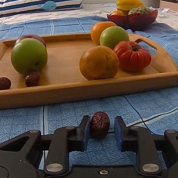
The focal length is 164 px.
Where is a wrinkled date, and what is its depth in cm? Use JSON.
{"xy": [100, 124], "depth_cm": 14.6}
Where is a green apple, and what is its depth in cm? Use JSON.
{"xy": [29, 56], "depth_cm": 21.7}
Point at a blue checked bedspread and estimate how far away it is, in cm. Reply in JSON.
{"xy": [148, 100], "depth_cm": 21.6}
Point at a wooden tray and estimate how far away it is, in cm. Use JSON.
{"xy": [69, 93], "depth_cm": 19.7}
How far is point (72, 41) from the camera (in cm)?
40.0
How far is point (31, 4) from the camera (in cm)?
98.9
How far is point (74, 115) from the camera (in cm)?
18.4
